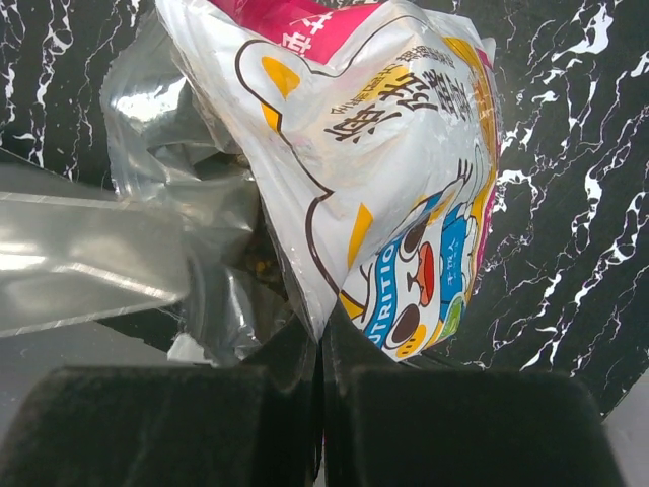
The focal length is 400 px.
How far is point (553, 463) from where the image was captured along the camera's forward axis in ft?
0.095

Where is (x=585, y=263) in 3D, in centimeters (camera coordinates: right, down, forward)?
(27.6, 1.7, 41.7)

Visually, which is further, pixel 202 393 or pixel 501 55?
pixel 501 55

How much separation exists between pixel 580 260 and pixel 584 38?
215 mm

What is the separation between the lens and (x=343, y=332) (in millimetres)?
100

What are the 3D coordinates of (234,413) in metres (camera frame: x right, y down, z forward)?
(-0.007, 0.013, 0.031)

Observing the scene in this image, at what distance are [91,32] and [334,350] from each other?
440 mm

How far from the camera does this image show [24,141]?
0.421m

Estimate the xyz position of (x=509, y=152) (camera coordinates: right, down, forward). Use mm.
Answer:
(183, -94, 392)

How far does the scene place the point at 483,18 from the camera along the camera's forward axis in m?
0.356

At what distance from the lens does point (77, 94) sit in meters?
0.402

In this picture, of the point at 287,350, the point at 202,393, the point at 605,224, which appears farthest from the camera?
the point at 605,224

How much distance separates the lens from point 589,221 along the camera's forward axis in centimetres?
40.4

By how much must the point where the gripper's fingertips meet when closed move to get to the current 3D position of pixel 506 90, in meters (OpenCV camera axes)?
(0.173, -0.168, 0.223)

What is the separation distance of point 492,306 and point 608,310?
0.414 ft

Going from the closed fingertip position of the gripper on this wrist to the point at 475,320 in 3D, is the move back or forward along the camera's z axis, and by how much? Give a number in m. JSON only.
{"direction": "forward", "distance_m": 0.297}

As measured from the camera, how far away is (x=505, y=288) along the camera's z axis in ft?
1.419

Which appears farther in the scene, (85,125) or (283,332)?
(85,125)

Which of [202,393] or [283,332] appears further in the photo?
[283,332]

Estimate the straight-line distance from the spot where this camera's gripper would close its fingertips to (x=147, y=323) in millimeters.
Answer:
397

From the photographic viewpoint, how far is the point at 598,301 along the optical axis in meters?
0.429

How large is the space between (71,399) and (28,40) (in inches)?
19.68

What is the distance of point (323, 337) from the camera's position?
0.323ft

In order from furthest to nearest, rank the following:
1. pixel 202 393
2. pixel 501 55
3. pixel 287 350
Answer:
pixel 501 55, pixel 287 350, pixel 202 393

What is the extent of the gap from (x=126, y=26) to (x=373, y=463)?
18.15 inches

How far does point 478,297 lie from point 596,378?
178 mm

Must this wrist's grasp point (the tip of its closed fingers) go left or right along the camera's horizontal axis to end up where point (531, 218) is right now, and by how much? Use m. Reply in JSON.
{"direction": "right", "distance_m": 0.215}
